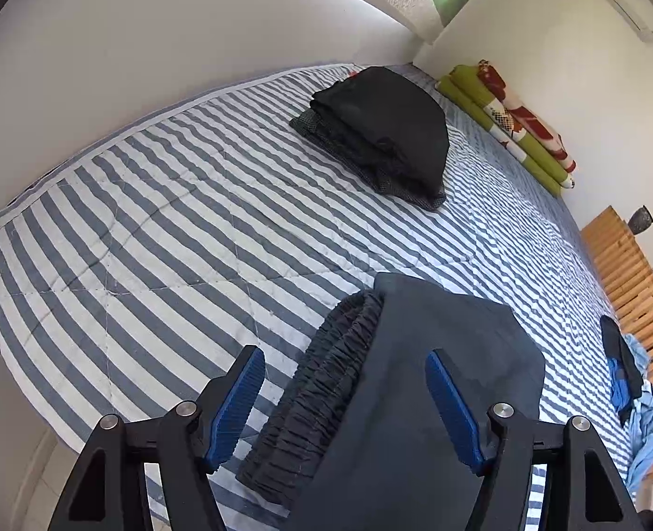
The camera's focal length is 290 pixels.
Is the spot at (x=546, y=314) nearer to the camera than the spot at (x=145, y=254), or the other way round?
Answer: spot at (x=145, y=254)
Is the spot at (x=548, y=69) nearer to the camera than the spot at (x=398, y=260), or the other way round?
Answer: spot at (x=398, y=260)
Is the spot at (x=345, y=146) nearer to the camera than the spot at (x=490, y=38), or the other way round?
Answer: spot at (x=345, y=146)
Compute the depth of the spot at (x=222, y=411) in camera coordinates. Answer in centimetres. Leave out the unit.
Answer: 7.2
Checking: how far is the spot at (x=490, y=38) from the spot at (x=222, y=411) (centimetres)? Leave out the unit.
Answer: 232.9
